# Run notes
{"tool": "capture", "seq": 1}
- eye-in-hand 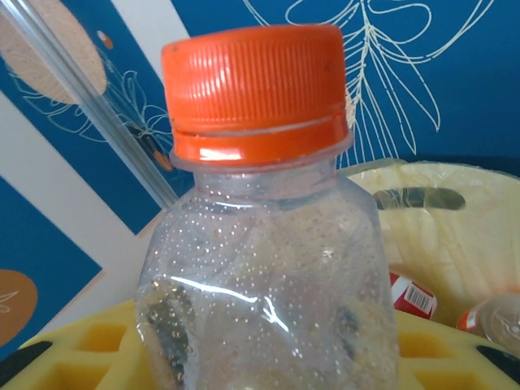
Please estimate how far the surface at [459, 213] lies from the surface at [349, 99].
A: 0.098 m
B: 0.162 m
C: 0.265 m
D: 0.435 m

B

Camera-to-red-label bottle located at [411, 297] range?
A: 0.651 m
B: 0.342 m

B

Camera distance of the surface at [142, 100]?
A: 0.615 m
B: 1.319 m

A

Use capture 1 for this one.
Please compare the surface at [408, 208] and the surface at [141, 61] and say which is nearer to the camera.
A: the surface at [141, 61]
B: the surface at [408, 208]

B

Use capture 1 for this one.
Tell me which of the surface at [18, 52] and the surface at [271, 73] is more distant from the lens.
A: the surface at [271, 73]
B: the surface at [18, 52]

B

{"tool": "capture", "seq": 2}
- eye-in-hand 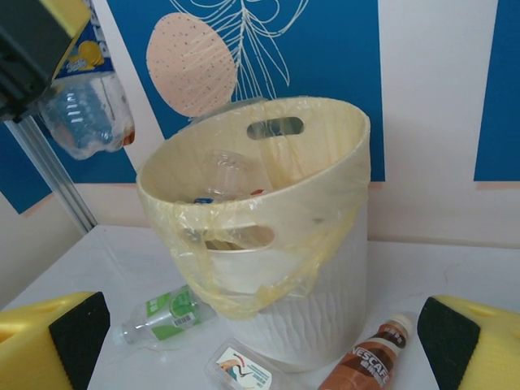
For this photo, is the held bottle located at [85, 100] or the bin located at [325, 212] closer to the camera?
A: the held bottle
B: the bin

A

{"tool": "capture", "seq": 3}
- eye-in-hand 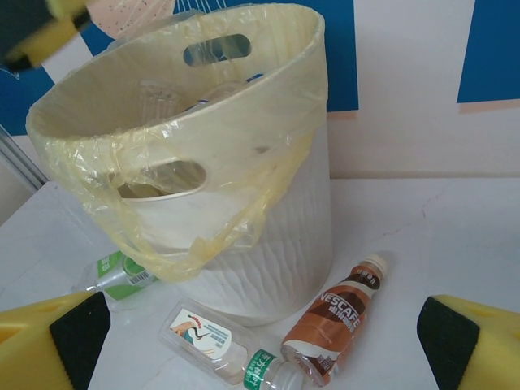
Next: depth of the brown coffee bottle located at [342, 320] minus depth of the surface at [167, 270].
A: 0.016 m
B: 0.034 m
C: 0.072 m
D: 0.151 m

C

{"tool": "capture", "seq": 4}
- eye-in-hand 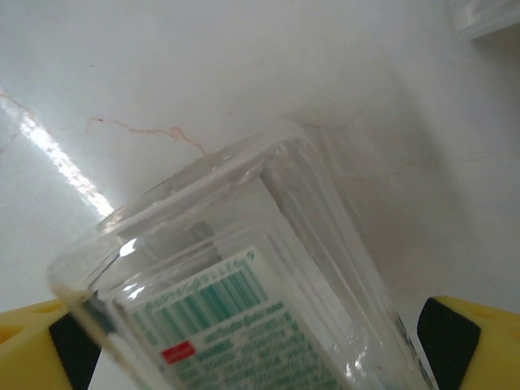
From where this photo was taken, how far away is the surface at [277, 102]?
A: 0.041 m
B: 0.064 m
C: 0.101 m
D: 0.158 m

C

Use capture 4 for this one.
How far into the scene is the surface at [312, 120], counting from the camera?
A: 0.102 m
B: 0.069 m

A

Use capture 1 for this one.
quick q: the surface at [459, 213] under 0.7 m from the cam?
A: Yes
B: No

A

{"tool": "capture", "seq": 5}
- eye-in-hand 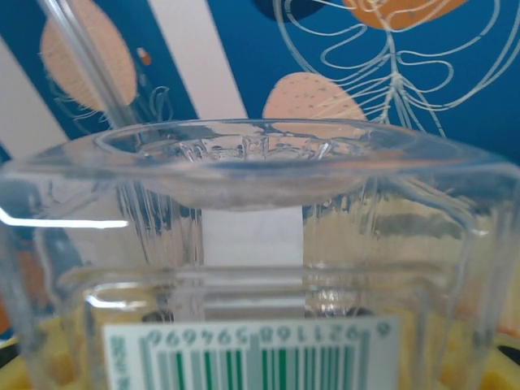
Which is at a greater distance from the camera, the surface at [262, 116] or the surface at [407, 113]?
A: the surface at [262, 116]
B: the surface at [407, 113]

A

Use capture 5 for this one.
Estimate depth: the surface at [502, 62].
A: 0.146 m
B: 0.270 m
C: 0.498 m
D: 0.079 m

B

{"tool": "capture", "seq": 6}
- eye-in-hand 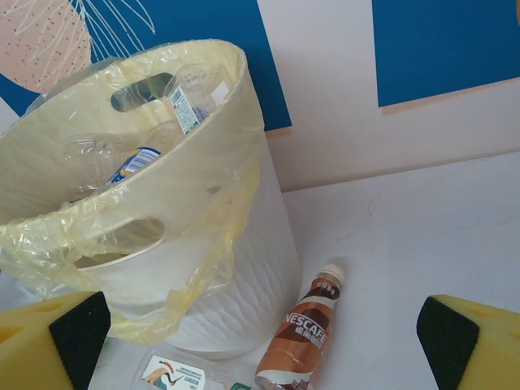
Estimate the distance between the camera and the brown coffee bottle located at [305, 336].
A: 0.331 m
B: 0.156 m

A

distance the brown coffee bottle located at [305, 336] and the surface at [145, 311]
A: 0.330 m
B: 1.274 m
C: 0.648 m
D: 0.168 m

D

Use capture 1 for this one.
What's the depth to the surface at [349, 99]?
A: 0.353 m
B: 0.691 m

A

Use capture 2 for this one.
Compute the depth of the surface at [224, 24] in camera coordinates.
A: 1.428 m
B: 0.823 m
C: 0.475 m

C

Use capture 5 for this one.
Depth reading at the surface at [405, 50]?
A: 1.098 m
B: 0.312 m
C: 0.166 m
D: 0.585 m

B

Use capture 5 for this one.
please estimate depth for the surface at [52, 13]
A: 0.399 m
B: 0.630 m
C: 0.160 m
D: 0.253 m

B

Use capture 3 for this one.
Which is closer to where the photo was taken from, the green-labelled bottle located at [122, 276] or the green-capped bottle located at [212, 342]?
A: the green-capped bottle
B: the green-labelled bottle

A

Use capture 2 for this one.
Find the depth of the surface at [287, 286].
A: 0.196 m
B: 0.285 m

B

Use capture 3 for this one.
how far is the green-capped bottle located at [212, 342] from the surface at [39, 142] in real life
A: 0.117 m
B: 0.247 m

B

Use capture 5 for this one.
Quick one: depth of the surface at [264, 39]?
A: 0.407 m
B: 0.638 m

A

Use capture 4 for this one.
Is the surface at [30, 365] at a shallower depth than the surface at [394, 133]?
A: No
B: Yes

B

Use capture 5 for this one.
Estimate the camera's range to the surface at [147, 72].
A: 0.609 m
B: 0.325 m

A

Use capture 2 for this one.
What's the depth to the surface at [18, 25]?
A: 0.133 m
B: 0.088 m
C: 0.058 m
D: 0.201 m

D

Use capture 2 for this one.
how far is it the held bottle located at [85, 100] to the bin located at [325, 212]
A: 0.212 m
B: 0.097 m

A

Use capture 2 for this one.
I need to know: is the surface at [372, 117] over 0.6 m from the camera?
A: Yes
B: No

B

